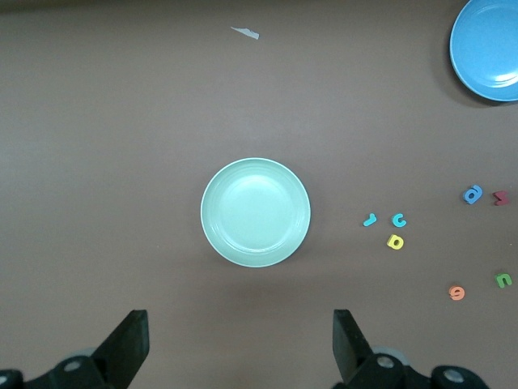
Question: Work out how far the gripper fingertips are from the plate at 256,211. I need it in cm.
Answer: 41.9 centimeters

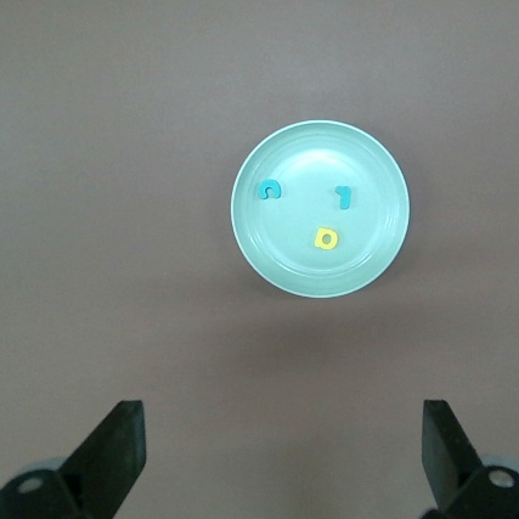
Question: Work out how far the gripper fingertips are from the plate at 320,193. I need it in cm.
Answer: 38.9 centimeters

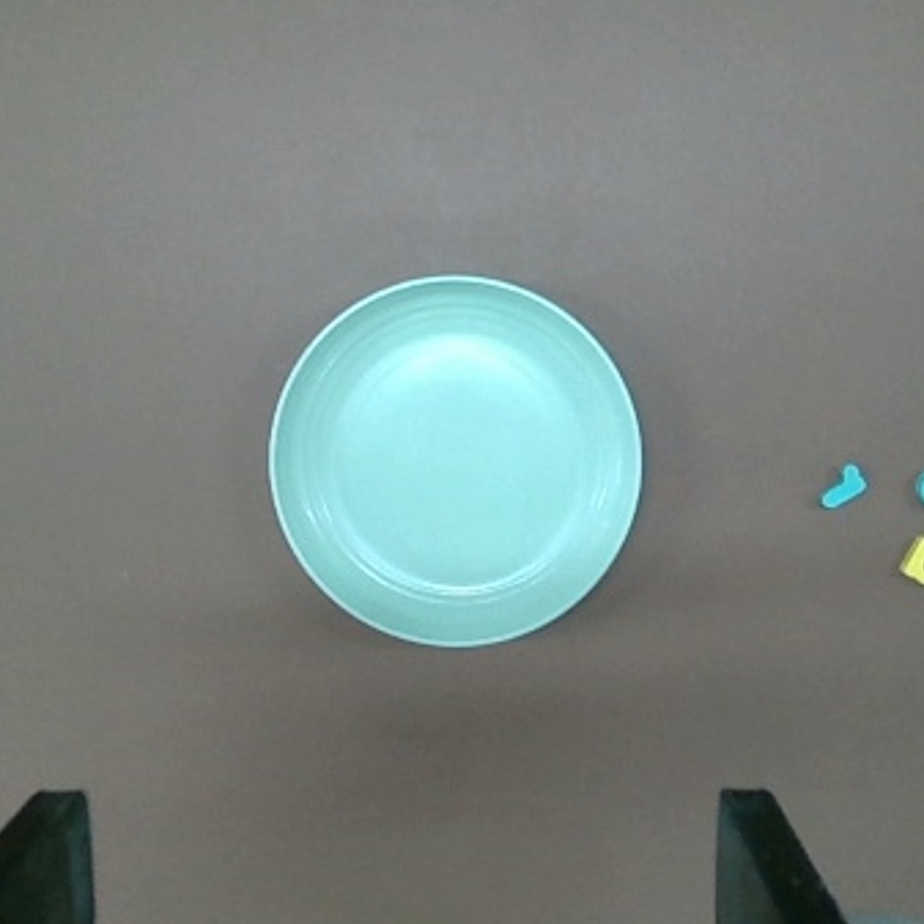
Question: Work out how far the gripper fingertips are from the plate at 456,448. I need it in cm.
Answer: 41.9 centimeters

